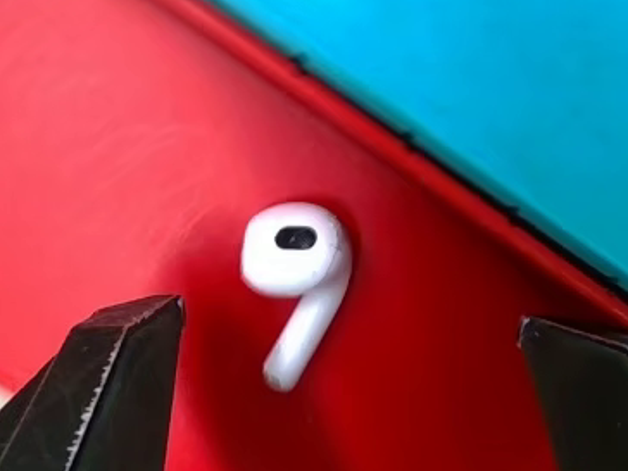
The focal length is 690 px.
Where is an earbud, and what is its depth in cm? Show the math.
Location: (297, 254)
Edges: (296, 204), (296, 380)
Span in pixels = 380 - 204 = 176 px
True span ~ 2.8 cm
Depth = focal length * true span / span in pixels = 690 * 2.8 / 176 = 11.0 cm
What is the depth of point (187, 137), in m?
0.11
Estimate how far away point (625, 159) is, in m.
0.10
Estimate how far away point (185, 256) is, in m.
0.11
